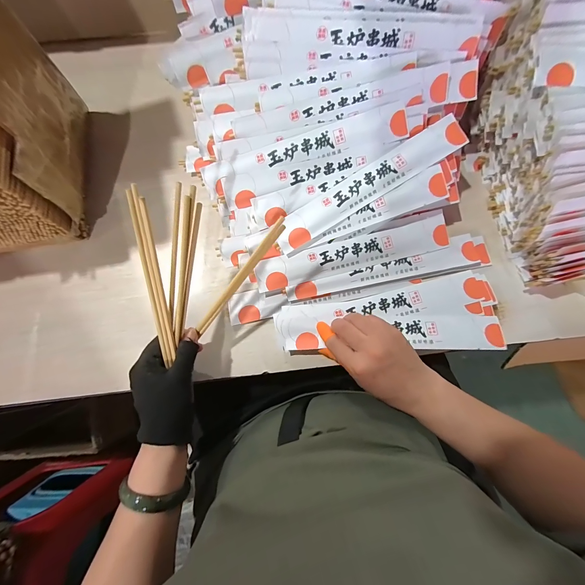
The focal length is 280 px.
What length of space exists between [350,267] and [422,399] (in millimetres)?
184

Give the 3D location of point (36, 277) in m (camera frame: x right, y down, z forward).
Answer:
(-0.392, -0.024, 0.423)

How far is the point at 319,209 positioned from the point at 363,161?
0.287 ft

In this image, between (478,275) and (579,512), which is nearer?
(579,512)

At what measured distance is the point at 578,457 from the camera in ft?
0.902

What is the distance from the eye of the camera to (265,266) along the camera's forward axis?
0.388 m

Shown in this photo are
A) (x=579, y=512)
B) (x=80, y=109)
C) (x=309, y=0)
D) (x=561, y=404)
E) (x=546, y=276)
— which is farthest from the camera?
(x=561, y=404)

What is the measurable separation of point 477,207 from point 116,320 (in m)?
0.569

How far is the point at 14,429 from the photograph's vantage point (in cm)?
73.8

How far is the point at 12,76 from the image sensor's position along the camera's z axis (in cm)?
31.7

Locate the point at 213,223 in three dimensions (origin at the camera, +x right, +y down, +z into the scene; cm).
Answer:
(-12.3, -10.8, 42.9)

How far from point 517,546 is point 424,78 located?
1.481ft

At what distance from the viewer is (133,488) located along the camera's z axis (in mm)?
291

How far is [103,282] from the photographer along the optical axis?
0.420 m

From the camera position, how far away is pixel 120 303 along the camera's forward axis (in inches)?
16.54

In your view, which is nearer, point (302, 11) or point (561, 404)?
point (302, 11)

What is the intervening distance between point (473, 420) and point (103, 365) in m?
0.473

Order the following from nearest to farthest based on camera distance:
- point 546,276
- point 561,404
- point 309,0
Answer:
1. point 309,0
2. point 546,276
3. point 561,404

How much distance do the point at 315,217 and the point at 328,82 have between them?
171 millimetres

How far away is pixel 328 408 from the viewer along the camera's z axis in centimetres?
35.2

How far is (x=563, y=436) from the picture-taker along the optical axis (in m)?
0.939

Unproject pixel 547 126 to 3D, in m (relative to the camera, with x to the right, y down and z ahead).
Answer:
(0.297, -0.194, 0.322)
